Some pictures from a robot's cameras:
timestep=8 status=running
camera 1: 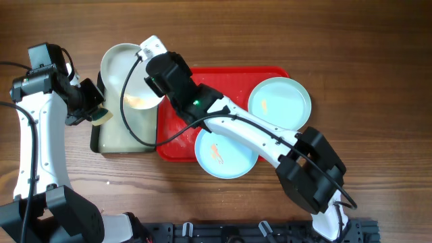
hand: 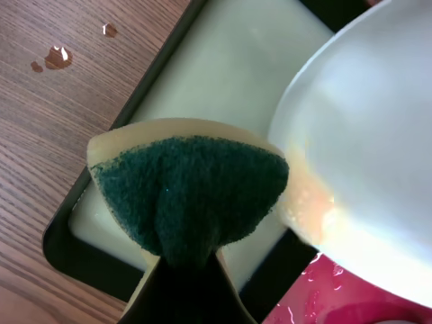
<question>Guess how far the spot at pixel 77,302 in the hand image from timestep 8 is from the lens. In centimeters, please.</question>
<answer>About 24.7 centimeters from the camera.</answer>
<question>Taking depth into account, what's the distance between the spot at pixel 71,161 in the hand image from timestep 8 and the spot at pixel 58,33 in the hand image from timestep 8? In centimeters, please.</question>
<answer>approx 9.3 centimeters</answer>
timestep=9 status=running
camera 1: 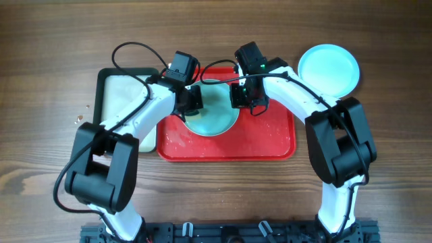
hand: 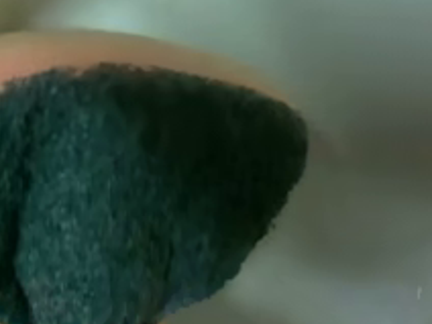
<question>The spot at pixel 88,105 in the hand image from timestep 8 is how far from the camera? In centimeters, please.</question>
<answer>Approximately 21.2 centimeters.</answer>
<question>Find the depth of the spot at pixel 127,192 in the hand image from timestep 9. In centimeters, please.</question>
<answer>8.2 centimeters.</answer>
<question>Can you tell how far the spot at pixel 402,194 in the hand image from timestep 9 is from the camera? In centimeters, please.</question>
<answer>Roughly 13.1 centimeters.</answer>
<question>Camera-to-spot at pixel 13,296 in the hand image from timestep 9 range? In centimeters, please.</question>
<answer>It's roughly 8.0 centimeters from the lens.</answer>
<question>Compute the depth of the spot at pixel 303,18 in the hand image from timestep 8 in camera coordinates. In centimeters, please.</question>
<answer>Somewhere near 23.1 centimeters.</answer>
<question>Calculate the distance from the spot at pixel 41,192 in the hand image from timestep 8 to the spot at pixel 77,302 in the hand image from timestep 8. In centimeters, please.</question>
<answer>Around 10.5 centimeters, point to point.</answer>
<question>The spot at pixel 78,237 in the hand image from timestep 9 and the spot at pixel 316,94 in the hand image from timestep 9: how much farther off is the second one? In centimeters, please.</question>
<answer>Something like 4.1 centimeters.</answer>
